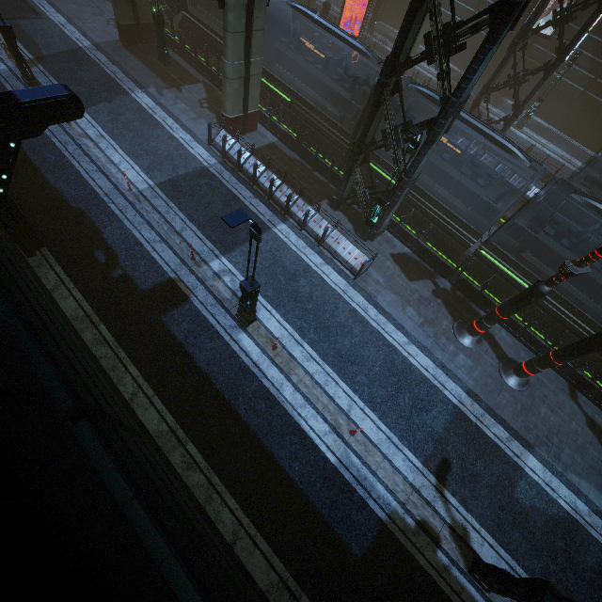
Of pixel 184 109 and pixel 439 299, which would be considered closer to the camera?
pixel 439 299

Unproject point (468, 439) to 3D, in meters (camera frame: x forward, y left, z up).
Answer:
(10.98, -6.13, -5.06)

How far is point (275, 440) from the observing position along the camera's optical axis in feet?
31.5

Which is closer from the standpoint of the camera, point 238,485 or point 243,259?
point 238,485

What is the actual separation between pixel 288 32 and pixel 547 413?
942 inches

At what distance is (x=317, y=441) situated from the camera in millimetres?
9859

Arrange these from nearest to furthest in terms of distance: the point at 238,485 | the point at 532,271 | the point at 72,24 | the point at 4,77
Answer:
the point at 238,485, the point at 532,271, the point at 4,77, the point at 72,24

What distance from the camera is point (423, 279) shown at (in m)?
14.6

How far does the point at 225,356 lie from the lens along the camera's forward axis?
1062 centimetres

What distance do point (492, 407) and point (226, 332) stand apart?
1076cm

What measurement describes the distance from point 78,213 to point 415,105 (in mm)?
24826

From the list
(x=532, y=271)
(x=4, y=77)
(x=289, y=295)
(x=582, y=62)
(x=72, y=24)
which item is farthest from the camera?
(x=582, y=62)

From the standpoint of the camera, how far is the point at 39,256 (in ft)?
36.2

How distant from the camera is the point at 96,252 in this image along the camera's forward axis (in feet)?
38.1

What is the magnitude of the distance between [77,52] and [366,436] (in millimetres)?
26150

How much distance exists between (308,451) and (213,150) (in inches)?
598

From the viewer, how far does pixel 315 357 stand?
11328 millimetres

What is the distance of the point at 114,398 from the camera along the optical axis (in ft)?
21.9

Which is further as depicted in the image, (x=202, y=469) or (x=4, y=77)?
(x=4, y=77)

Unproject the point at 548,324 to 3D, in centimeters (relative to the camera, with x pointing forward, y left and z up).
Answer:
(1404, -1156, -112)

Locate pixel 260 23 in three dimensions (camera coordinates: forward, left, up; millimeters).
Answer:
(13492, 1834, 12459)

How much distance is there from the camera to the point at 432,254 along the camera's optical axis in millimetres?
14703

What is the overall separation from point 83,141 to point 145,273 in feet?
27.5
